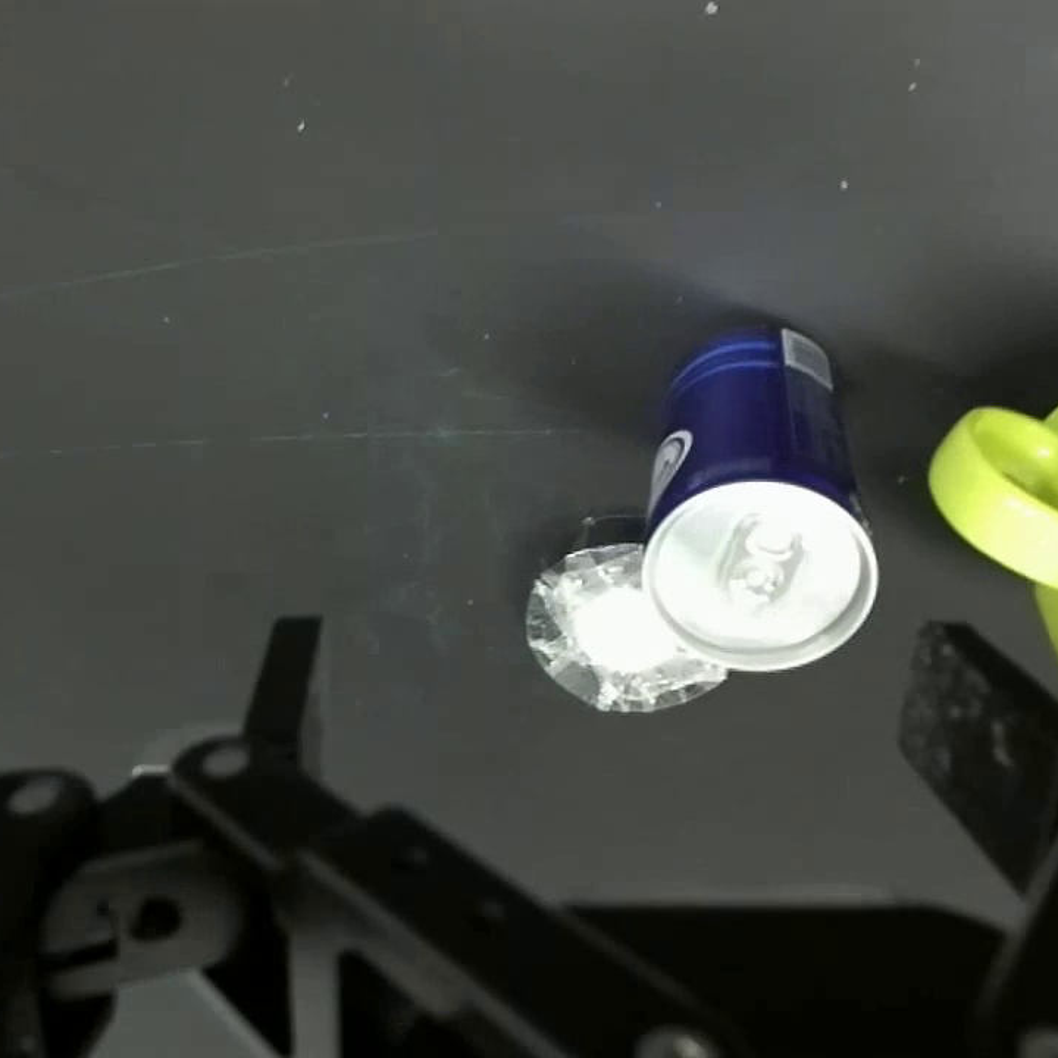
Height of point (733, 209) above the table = 0.0 in
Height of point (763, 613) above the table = 4.1 in
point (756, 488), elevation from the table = 4.1 in
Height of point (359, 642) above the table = 0.0 in
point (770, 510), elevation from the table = 4.1 in
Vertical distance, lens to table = 13.0 in
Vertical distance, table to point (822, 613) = 4.1 in
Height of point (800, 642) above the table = 4.2 in
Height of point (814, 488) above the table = 4.0 in
